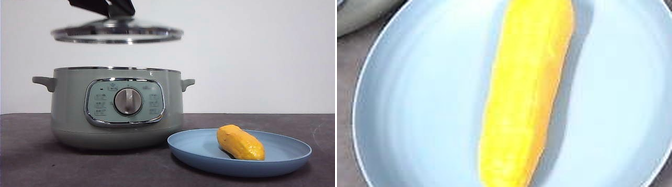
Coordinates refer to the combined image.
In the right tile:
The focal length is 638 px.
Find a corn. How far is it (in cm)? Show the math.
Pixel: (527, 91)
Opposite edges: (490, 84), (554, 100)
Size in the image = sqrt((554 - 490)^2 + (100 - 84)^2) = 66 px
True size: about 3.7 cm
Depth = focal length * true size / size in the image = 638 * 3.7 / 66 = 35.8 cm
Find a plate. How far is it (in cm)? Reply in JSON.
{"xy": [624, 22], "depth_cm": 38.8}
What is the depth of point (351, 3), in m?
0.402
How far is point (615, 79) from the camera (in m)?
0.372
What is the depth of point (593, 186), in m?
0.341
